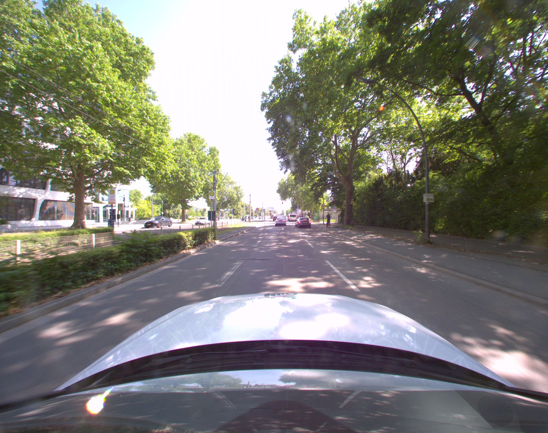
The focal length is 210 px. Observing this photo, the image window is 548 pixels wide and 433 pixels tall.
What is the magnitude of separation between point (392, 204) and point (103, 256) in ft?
66.5

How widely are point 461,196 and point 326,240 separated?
7.92 metres

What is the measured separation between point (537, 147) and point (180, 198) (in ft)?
164

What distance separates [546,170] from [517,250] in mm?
3171

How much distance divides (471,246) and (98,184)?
34.0m

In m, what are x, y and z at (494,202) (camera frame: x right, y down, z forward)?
(10.54, -0.61, 9.96)

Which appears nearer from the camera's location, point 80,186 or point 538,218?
point 538,218

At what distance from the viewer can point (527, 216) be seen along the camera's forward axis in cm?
868

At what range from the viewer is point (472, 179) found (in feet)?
36.0

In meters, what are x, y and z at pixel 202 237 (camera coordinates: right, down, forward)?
(-4.26, 1.27, 11.66)

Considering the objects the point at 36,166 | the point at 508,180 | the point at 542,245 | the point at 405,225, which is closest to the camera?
the point at 542,245

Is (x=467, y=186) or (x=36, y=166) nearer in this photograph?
(x=467, y=186)

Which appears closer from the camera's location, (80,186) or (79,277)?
(79,277)

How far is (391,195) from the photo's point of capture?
63.1ft

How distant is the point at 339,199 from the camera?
106 feet

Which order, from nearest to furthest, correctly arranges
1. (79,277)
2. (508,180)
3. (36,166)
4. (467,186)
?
(79,277) → (508,180) → (467,186) → (36,166)

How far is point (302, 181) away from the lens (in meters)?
27.3

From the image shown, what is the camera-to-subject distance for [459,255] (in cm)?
731

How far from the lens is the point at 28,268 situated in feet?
11.9

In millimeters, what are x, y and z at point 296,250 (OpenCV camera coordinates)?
(877, 1583, 9434)

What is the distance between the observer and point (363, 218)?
26.4 m

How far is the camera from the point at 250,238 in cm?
1466

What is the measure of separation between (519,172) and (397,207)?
9.46 metres
